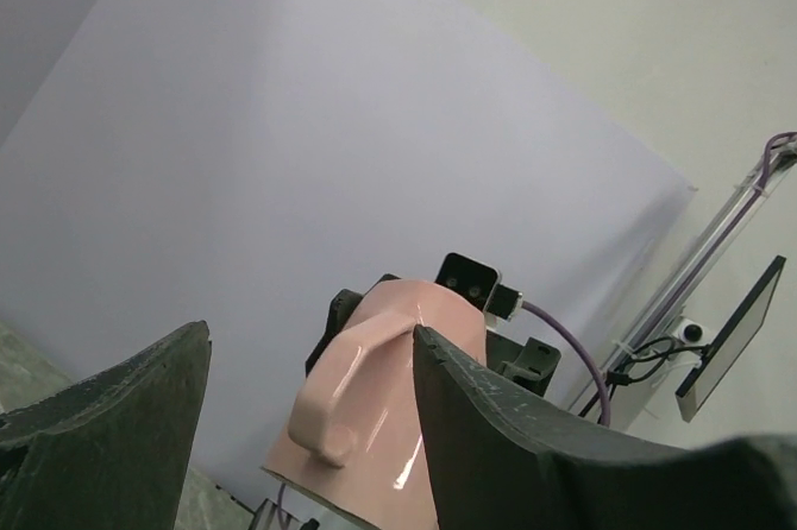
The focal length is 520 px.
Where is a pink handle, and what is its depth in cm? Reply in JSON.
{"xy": [319, 435], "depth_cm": 17.6}
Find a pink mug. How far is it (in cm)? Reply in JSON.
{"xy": [347, 456], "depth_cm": 19.0}
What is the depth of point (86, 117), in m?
0.850
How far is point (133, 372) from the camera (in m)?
0.101
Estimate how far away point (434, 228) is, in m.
0.839
